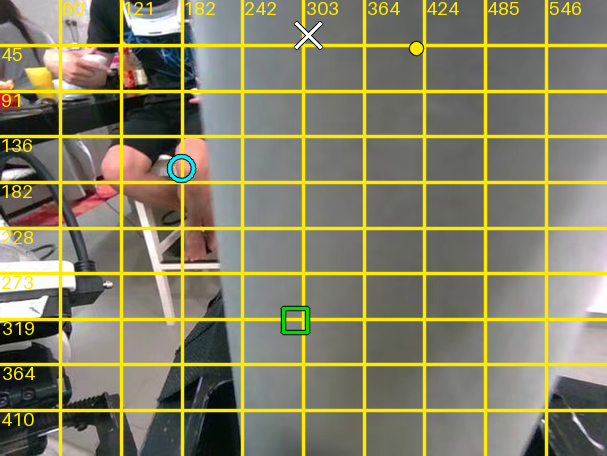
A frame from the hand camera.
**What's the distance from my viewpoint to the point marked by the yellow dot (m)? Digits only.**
0.031

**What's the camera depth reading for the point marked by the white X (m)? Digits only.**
0.033

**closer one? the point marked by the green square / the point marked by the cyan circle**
point marked by the green square

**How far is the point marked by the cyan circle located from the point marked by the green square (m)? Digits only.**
1.132

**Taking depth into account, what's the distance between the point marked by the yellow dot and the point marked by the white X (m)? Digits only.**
0.009

